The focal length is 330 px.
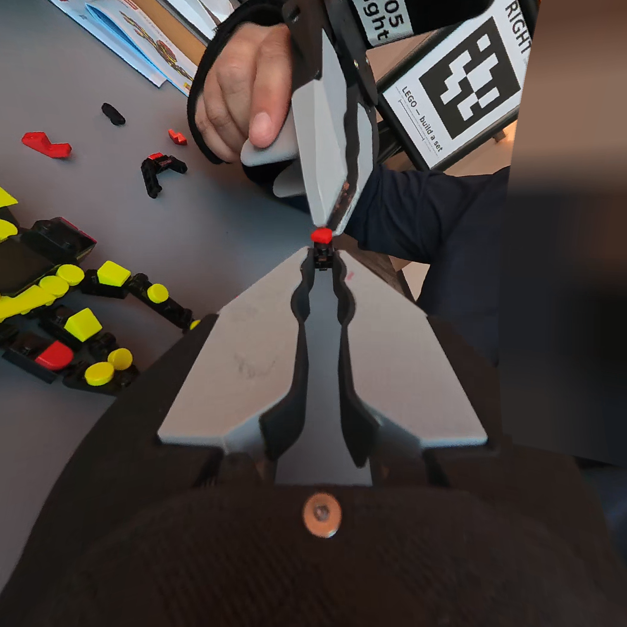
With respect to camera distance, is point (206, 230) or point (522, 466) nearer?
point (522, 466)

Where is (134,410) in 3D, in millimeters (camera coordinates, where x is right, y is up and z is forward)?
(-37, -20, 73)

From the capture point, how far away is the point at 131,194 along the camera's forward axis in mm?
194

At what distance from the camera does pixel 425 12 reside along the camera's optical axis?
178 mm

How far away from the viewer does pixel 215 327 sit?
9.2cm

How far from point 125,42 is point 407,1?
257mm

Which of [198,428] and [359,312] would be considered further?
[359,312]

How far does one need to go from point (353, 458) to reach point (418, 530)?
16.9cm

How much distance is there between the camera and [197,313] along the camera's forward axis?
0.182 metres

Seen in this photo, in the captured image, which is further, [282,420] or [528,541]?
[282,420]

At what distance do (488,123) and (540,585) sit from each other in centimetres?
82.6

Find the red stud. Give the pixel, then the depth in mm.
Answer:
[321,234], 137 mm

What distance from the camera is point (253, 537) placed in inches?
2.01

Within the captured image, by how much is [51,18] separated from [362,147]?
0.254 metres

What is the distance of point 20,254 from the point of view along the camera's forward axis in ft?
0.363

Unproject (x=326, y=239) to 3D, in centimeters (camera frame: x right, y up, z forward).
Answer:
(0.6, 3.1, 13.6)

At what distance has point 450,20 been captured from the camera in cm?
17.6

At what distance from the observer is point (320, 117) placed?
0.138m
